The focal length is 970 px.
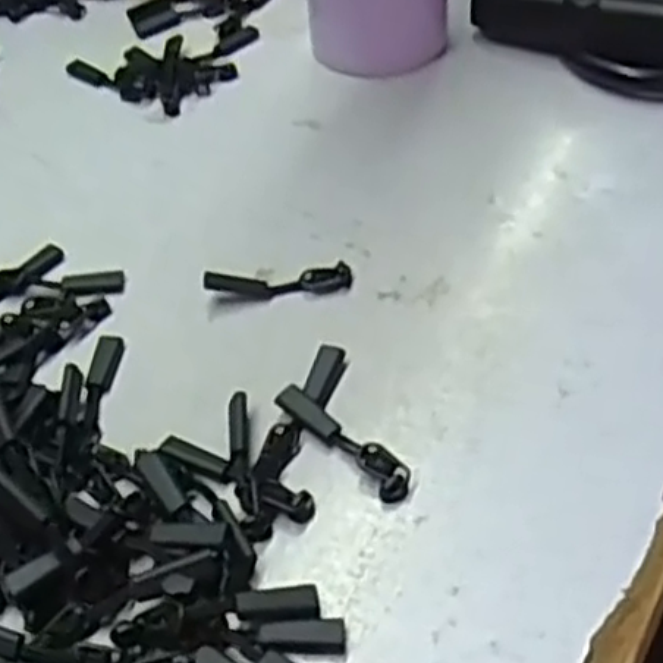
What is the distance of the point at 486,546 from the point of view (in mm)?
283

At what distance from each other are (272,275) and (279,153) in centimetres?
7.7

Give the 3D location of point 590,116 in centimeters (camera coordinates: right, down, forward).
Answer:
(10.8, -8.9, 42.2)

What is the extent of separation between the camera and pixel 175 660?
253mm

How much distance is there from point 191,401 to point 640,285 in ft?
0.536

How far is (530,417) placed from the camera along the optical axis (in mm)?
316

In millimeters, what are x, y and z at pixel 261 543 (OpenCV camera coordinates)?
(-21, 64, 288)

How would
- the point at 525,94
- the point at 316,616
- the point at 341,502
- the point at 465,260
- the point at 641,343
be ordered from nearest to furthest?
the point at 316,616 → the point at 341,502 → the point at 641,343 → the point at 465,260 → the point at 525,94

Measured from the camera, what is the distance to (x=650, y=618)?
267 millimetres

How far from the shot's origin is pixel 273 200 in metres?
0.399

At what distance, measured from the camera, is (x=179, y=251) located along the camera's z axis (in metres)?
0.383

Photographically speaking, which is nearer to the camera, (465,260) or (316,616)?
(316,616)

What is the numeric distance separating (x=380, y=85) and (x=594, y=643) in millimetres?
282

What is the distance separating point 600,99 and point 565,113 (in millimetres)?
18

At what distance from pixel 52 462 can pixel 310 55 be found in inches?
9.96

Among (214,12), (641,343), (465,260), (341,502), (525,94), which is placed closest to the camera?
(341,502)

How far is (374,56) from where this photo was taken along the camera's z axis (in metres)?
0.461

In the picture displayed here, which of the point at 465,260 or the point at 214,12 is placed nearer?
the point at 465,260

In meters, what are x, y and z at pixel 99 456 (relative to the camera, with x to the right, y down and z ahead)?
(-0.075, 0.041, 0.309)

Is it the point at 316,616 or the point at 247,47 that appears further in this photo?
the point at 247,47

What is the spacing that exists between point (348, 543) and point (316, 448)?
0.037 m

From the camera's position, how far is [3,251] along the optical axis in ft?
1.280

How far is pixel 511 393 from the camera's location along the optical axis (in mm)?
322
